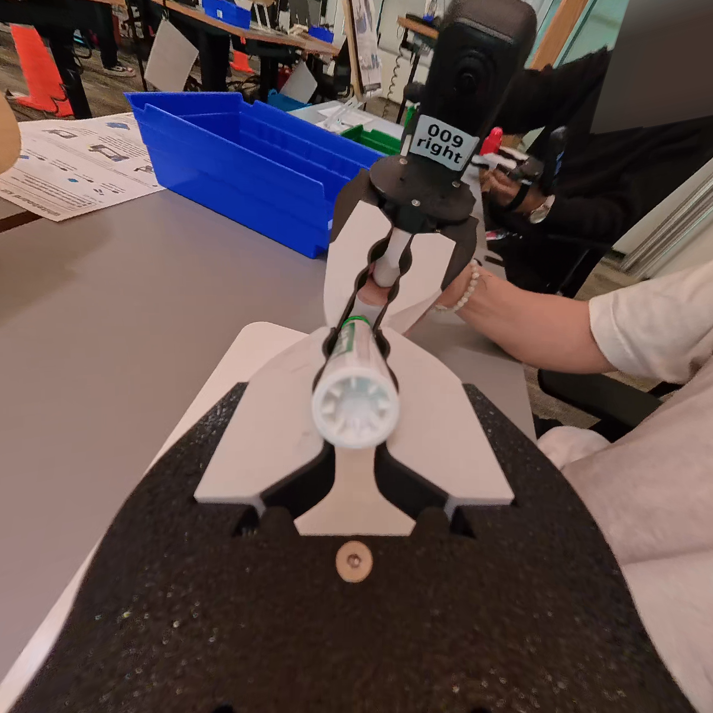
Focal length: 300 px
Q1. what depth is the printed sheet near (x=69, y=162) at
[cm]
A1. 42.1cm

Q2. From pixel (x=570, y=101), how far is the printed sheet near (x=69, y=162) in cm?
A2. 108.6cm

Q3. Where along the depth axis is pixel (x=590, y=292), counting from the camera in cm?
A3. 261.1cm

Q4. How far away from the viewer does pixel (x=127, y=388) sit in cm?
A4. 23.0cm

